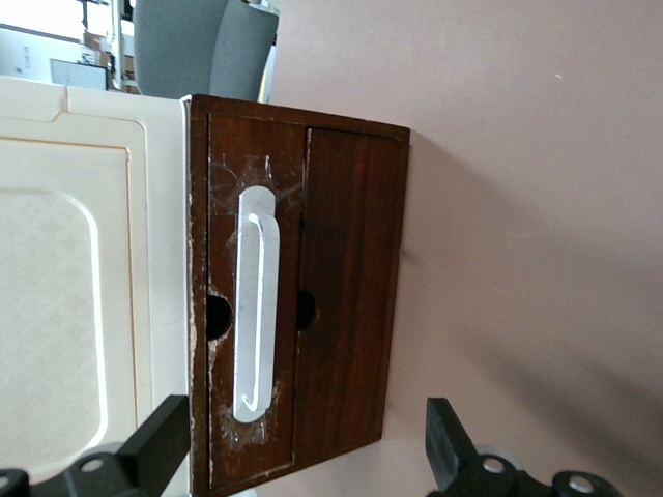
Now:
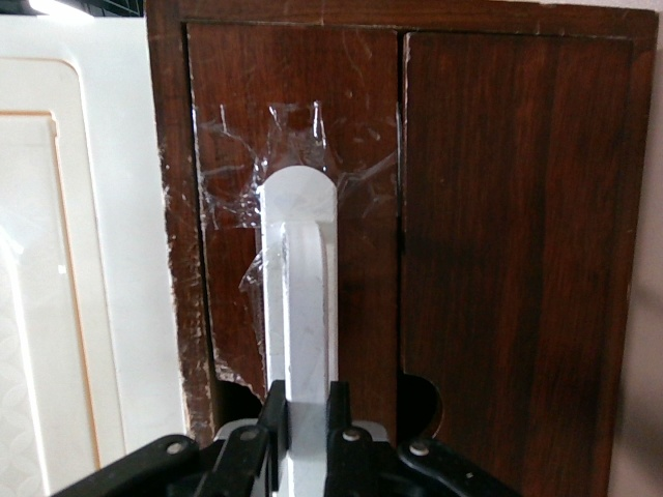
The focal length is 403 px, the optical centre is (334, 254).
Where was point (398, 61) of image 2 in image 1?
[304, 140]
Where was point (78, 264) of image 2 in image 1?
[133, 231]
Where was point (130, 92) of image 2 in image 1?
[171, 141]
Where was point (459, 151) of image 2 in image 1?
[330, 183]
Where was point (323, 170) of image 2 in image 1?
[269, 188]
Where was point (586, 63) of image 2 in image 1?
[382, 148]
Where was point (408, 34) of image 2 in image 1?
[310, 129]
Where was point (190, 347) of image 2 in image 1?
[197, 277]
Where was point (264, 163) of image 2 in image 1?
[242, 183]
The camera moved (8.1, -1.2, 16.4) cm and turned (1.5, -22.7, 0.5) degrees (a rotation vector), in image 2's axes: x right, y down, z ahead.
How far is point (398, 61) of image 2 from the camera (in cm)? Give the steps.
In image 1: (304, 140)
Lens distortion: small
With the camera's turn undone = (304, 140) rotated by (-1.5, 22.7, -0.5) degrees = (467, 146)
Parallax in y = 146 − 61 = 85 px
Pixels from centre = 146 − 254 = -108 px
Depth = (focal length × move down − pixels from centre × move ahead) ÷ parallax = (403 × (-1.2) − (-108) × 16.4) ÷ 85 = (-483.6 − (-1771.2)) ÷ 85 = 1287.6 ÷ 85 = 15.1 cm
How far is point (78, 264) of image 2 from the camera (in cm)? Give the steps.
In image 1: (133, 231)
Lens distortion: small
With the camera's turn undone = (133, 231) rotated by (-1.5, 22.7, -0.5) degrees = (307, 244)
Parallax in x = 307 − 78 = 229 px
Pixels from centre = 307 − 334 = -27 px
Depth = (focal length × move right − pixels from centre × move ahead) ÷ parallax = (403 × 8.1 − (-27) × 16.4) ÷ 229 = (3264.3 − (-442.8)) ÷ 229 = 3707.1 ÷ 229 = 16.2 cm
